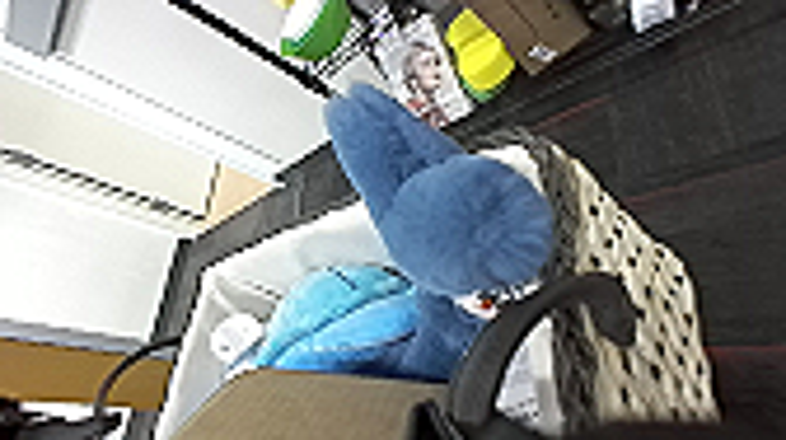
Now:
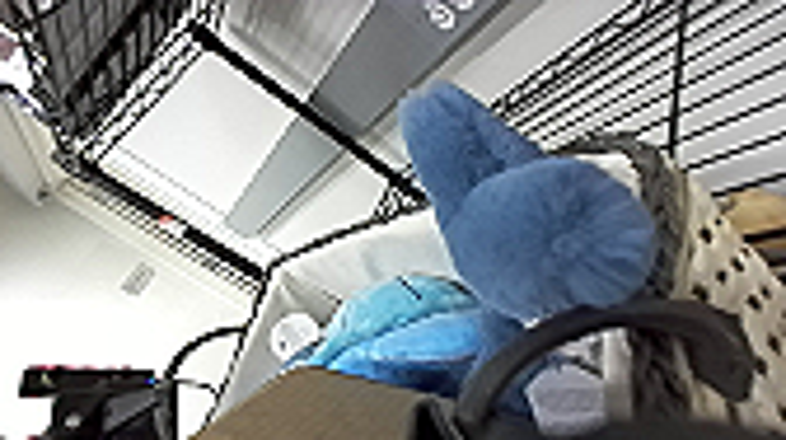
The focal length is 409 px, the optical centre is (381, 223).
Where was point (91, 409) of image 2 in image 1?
out of view
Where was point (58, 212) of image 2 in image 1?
out of view
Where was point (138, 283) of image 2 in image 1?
out of view
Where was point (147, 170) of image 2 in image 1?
out of view
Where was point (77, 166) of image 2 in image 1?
out of view
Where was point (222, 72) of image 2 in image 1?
out of view
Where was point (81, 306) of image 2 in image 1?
out of view
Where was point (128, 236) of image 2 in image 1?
out of view
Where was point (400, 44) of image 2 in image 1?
out of view
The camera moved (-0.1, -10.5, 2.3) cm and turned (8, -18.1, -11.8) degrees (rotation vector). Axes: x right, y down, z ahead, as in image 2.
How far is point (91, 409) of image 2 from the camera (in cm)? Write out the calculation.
Match in image 1: out of view, so can't triangulate
Depth ≈ 34.1 cm
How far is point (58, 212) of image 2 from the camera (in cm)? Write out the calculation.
Match in image 1: out of view, so can't triangulate
Depth ≈ 233.3 cm
